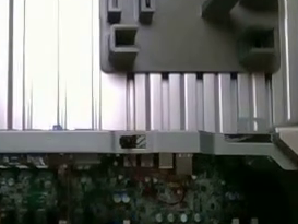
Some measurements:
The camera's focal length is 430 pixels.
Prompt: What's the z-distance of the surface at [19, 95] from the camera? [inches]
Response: It's about 18.7 in away.

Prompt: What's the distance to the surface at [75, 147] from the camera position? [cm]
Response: Estimated at 31.1 cm.

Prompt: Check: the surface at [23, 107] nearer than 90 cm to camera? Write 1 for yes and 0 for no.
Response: 1

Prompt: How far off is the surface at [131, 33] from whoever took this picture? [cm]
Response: Close to 47.5 cm.

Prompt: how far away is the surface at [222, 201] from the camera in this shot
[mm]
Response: About 480 mm from the camera.

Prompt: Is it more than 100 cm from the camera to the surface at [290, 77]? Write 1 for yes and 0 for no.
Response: 0

